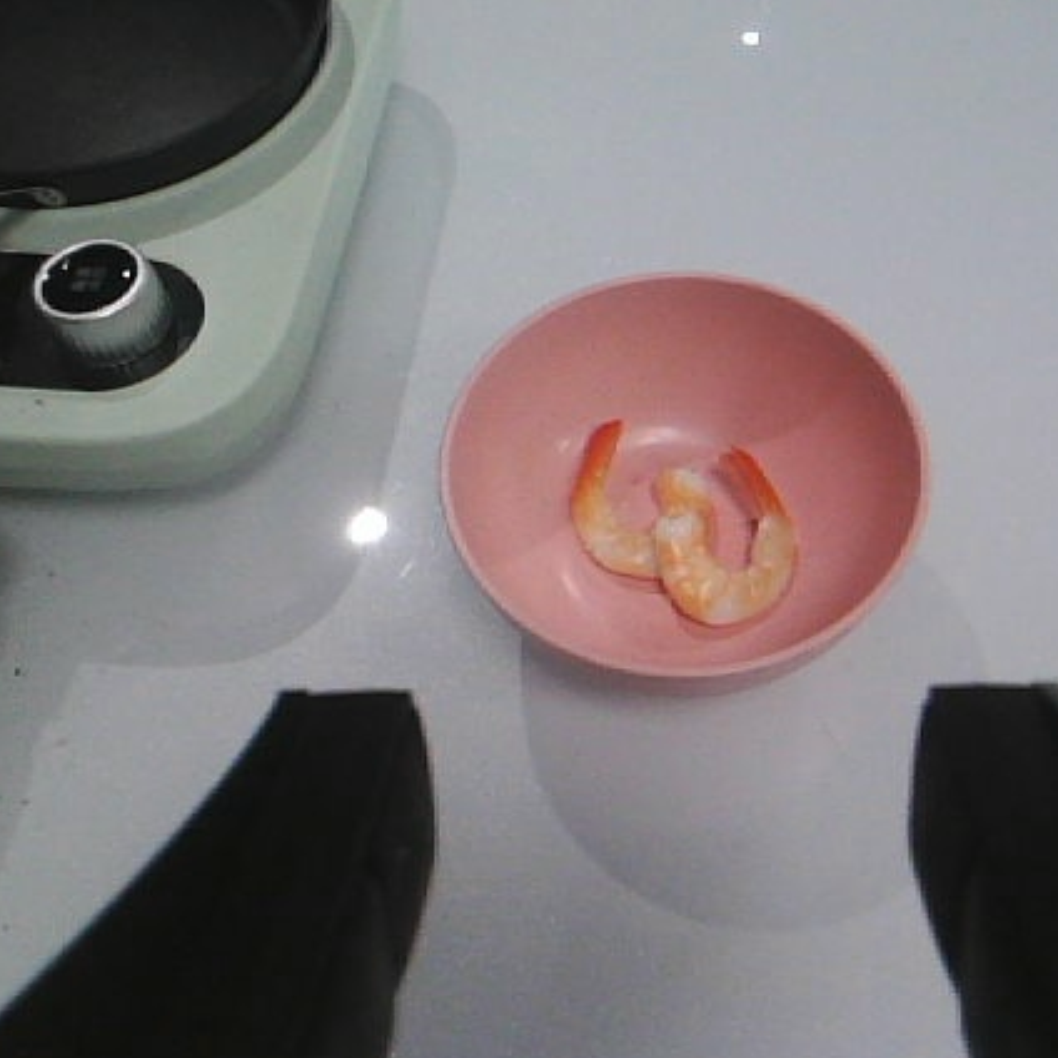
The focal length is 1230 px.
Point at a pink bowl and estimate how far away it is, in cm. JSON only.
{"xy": [709, 365], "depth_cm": 39.2}
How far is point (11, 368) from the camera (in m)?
0.36
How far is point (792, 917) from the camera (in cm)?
32.8
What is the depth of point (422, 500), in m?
0.41
